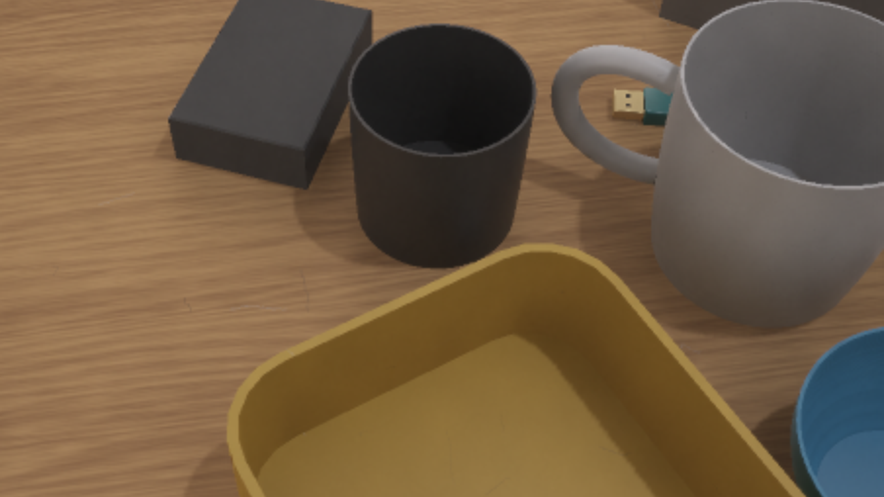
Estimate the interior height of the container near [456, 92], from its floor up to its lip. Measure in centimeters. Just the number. 5.8
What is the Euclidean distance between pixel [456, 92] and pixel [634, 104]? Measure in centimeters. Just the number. 7.9
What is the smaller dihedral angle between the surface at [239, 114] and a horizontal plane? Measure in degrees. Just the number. 0
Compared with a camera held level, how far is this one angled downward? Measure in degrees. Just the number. 52
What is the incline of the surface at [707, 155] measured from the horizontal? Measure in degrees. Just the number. 90
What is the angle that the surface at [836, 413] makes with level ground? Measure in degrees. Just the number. 58
